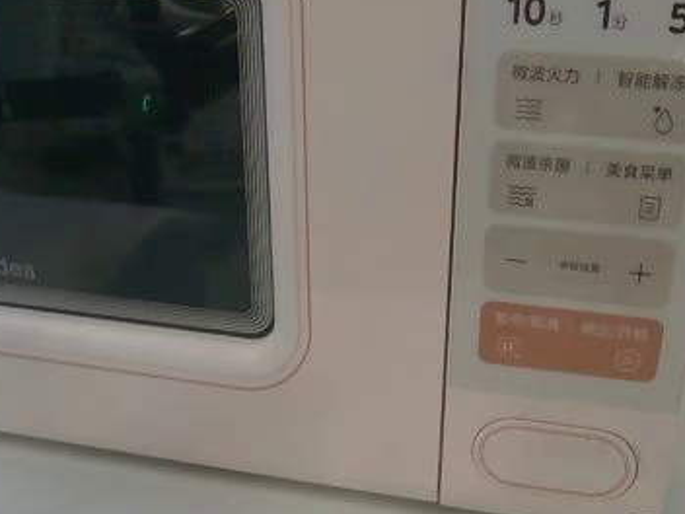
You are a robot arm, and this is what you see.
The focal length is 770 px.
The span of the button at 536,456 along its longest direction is 2.2 inches.
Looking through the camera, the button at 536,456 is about 10.6 inches away.
